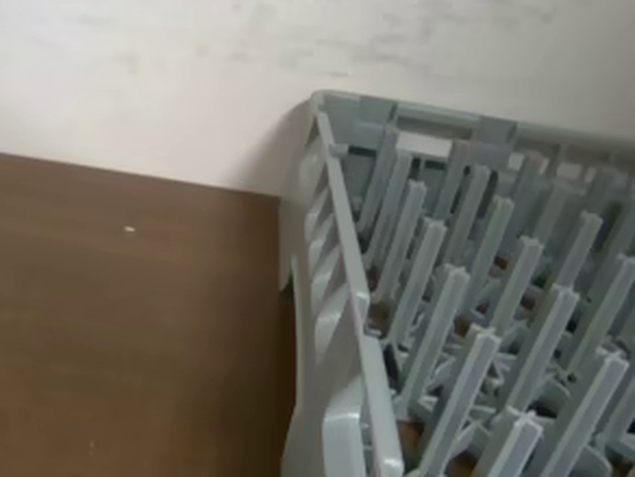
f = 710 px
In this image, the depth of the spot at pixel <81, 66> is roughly 0.56 meters.
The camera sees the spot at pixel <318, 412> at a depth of 0.30 meters.
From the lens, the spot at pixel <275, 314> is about 0.46 meters away.
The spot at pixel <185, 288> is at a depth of 0.46 meters.
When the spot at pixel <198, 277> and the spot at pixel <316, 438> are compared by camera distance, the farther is the spot at pixel <198, 277>.
